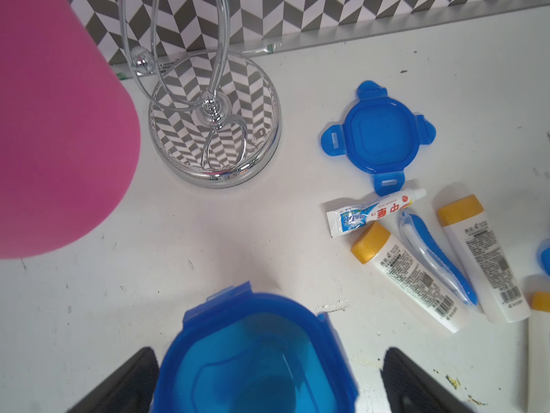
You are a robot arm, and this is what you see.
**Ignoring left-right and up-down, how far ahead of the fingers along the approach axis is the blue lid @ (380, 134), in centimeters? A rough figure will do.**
Approx. 21 cm.

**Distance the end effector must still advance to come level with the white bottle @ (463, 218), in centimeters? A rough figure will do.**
Approx. 15 cm.

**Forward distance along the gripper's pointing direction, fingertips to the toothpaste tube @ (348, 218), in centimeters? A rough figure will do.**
The toothpaste tube @ (348, 218) is 16 cm ahead.

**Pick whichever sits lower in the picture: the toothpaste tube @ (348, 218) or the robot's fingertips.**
The robot's fingertips are lower in the picture.

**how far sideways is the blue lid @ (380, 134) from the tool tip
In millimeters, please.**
About 134 mm right.

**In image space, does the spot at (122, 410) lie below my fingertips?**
Yes.

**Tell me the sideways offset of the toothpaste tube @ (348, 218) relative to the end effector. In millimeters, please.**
Around 93 mm right.

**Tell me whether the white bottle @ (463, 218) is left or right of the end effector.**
It's right for the white bottle @ (463, 218).

